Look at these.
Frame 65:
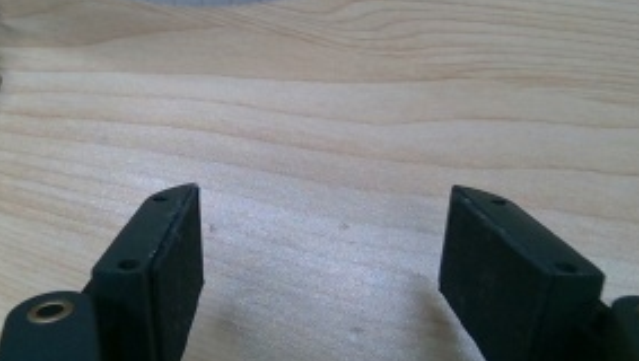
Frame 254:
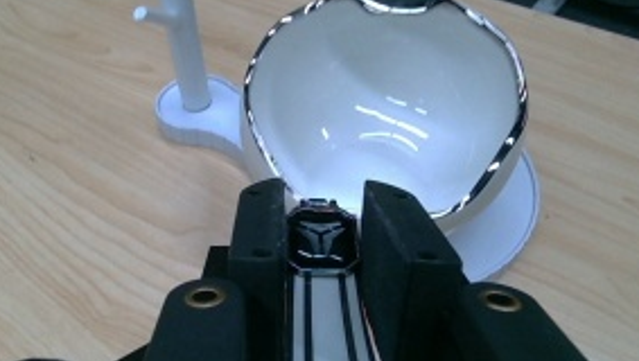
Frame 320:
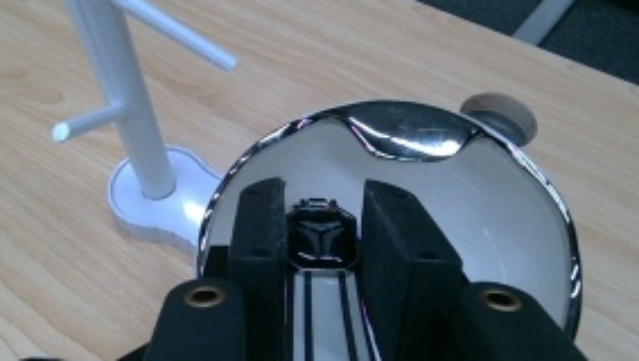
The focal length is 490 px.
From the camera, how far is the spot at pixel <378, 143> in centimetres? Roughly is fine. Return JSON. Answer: {"answer_cm": 17}
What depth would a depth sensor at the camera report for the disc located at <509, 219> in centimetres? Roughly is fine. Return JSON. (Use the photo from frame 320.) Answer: {"answer_cm": 19}
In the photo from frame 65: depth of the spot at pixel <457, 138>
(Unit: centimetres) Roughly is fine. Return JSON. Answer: {"answer_cm": 14}
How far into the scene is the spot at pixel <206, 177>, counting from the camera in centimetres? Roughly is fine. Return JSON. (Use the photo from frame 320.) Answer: {"answer_cm": 28}
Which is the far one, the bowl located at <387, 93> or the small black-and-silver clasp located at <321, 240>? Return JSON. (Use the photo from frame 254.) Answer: {"answer": "bowl"}
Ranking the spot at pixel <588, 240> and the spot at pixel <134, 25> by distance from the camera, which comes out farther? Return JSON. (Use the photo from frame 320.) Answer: {"answer": "spot at pixel <134, 25>"}
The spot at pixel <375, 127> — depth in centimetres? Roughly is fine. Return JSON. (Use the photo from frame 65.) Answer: {"answer_cm": 14}
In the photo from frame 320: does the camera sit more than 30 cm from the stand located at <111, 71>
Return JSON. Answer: {"answer": false}
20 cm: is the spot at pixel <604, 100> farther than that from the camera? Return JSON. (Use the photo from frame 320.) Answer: {"answer": true}
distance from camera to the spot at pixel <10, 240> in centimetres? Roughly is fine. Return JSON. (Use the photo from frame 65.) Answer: {"answer_cm": 12}
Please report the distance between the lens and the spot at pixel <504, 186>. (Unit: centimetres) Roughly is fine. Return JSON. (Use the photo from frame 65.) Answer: {"answer_cm": 13}
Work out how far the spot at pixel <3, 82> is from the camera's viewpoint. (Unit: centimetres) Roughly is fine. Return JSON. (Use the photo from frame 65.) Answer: {"answer_cm": 15}
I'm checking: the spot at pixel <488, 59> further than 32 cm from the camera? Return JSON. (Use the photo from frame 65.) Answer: {"answer": false}
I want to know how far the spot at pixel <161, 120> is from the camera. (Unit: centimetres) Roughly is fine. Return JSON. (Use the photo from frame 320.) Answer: {"answer_cm": 33}
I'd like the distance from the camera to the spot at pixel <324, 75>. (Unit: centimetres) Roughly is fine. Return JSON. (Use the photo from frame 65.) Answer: {"answer_cm": 15}
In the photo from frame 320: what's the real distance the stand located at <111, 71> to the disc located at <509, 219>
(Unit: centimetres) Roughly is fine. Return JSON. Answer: {"answer_cm": 17}
